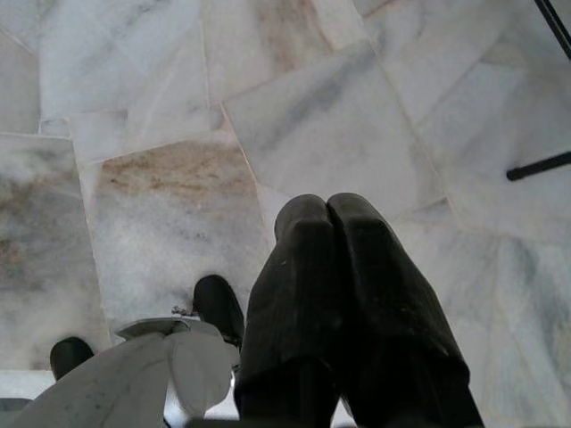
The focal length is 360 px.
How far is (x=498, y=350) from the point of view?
2.127 feet

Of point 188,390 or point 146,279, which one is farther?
point 146,279

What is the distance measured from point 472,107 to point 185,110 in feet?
1.81

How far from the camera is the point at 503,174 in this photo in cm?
67.6

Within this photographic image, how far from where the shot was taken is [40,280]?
0.63 metres

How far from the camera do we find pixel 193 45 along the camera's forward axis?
68.2 centimetres

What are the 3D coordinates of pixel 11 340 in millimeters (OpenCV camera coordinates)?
(-482, 219, 624)

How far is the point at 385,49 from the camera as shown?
2.267ft

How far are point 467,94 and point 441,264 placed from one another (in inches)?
13.18

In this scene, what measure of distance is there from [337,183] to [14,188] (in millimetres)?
593

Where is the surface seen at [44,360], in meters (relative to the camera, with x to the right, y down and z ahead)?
(-0.424, 0.254, 0.623)

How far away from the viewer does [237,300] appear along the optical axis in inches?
25.26

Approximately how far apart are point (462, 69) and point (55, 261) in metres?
0.85

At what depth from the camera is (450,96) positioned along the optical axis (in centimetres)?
68.9

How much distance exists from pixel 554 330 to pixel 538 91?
46.6 cm

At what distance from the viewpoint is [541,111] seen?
2.318 ft

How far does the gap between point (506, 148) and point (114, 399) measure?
2.451ft

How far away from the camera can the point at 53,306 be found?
0.63 m

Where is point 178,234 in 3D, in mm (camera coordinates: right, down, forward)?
(-195, 37, 648)

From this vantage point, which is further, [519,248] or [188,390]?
[519,248]
